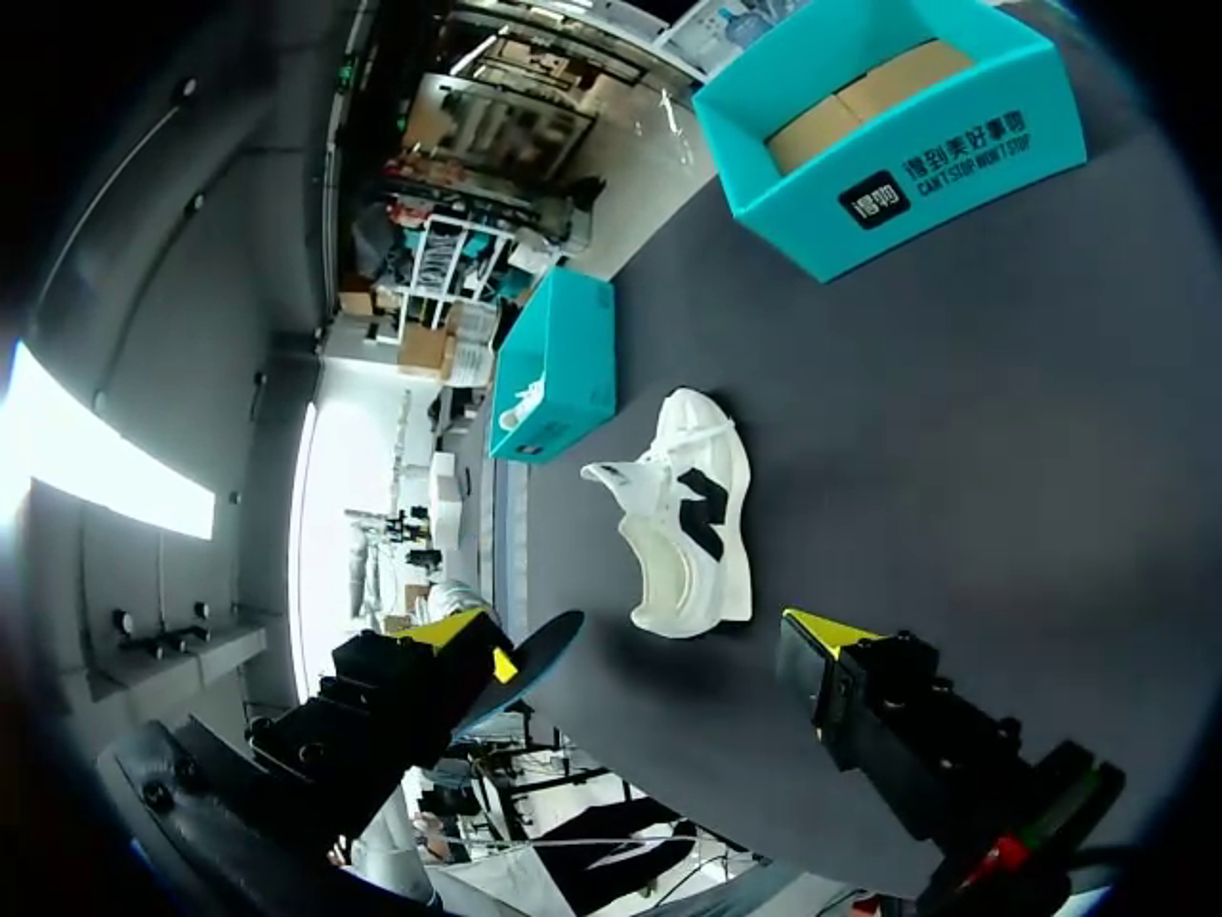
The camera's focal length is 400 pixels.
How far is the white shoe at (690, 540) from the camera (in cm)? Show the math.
Actual size ≈ 20.9 cm
Edge pixels: (655, 440), (719, 622)
Apparent size = √((719 − 655)² + (622 − 440)²) = 193 px
Depth = focal length × actual size ÷ apparent size = 400 × 20.9 ÷ 193 = 43.3 cm
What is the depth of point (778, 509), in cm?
39.8
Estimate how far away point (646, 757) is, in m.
0.52
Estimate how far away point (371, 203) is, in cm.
218.2
